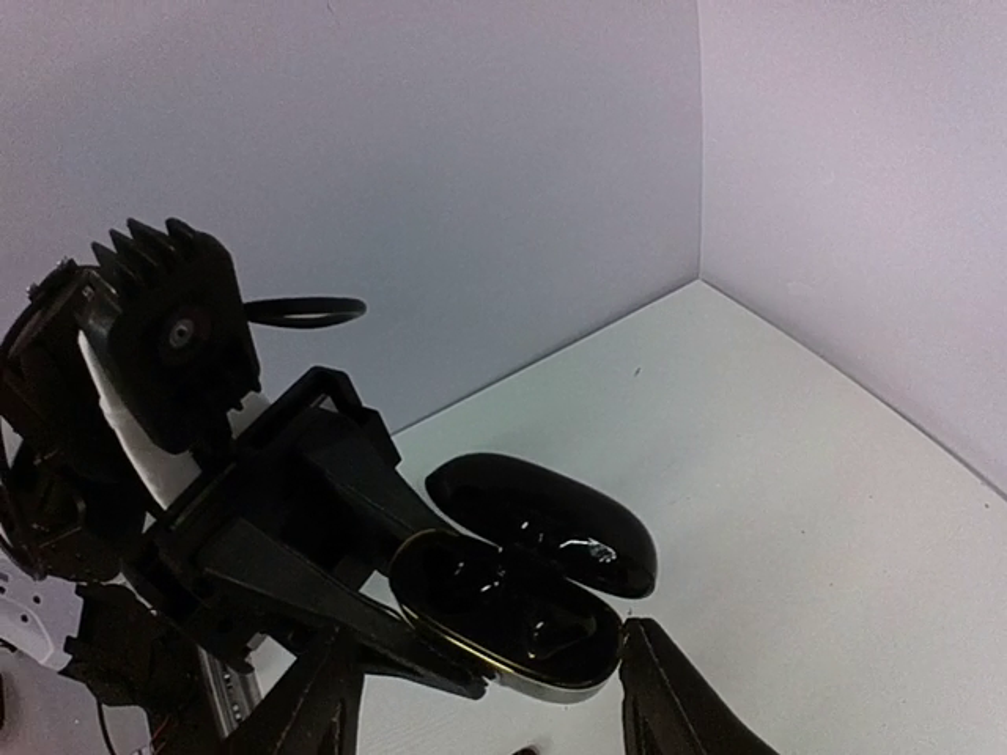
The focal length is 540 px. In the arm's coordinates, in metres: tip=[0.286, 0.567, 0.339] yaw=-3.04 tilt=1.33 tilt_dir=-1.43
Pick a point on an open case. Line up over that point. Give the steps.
Open case: at (504, 618)
Where the gripper would land: (495, 665)
Offset right in the image ≈ 0.003 m
Offset up in the image ≈ 0.010 m
Image right, in the arm's axes = (cos(yaw), sin(yaw)) = (cos(-3.04), sin(-3.04)) = (-0.995, -0.101)
Image up, in the arm's axes = (-sin(yaw), cos(yaw)) = (0.101, -0.995)
Move = offset right × image right + offset up × image up = 0.003 × (-0.995, -0.101) + 0.010 × (0.101, -0.995) = (-0.002, -0.010) m
Target = tip + move = (0.286, 0.567) + (-0.002, -0.010) = (0.284, 0.557) m
Distance to move = √((-0.002)² + (-0.010)²) = 0.010 m
Lined up already (within 0.02 m)? 0.010 < 0.02, so yes
